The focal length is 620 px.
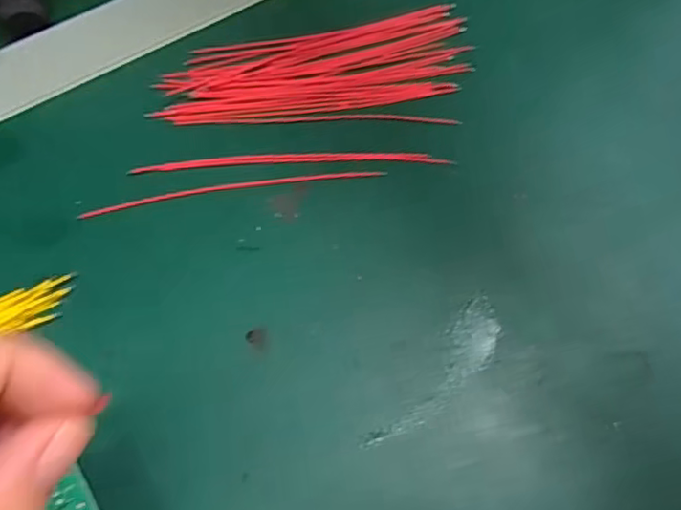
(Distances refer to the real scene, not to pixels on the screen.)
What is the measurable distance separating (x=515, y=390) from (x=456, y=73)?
152mm

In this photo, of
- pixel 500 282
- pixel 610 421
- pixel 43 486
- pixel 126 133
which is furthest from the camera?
pixel 126 133

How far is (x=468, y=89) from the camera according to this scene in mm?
289

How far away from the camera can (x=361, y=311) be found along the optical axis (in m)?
0.246

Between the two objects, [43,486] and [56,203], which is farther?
[56,203]

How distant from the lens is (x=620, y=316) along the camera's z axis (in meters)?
0.242

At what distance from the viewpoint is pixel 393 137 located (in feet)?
0.920

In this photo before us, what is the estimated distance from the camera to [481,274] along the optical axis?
0.249 meters

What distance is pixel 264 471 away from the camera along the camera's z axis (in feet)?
0.717

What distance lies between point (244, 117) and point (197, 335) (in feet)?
0.349

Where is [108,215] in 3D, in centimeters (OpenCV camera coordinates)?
(-9.8, -1.7, 26.2)

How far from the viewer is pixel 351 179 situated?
272 millimetres

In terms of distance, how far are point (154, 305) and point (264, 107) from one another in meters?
0.106

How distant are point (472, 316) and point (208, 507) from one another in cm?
11.9

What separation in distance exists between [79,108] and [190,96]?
0.051m

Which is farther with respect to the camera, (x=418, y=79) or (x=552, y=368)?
(x=418, y=79)

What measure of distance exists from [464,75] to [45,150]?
19.4 centimetres

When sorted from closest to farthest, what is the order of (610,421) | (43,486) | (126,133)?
(43,486) → (610,421) → (126,133)

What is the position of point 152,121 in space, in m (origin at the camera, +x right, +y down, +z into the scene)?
(-0.085, -0.061, 0.280)

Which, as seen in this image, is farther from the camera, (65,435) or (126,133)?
(126,133)

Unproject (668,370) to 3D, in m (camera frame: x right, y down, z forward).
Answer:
(0.124, 0.044, 0.234)

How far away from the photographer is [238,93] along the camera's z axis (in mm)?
289

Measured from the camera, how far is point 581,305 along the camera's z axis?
0.244 m
